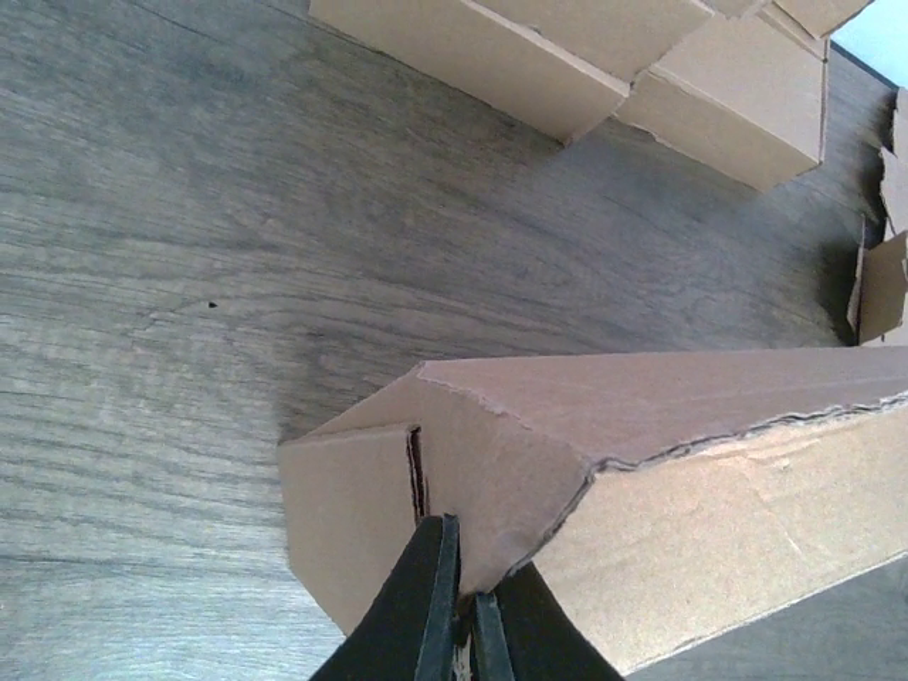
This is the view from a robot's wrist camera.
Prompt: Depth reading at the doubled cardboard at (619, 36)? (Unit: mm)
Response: 289

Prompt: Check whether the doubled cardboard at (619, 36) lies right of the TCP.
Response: yep

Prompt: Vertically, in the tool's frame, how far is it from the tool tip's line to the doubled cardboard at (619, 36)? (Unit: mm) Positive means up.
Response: +97

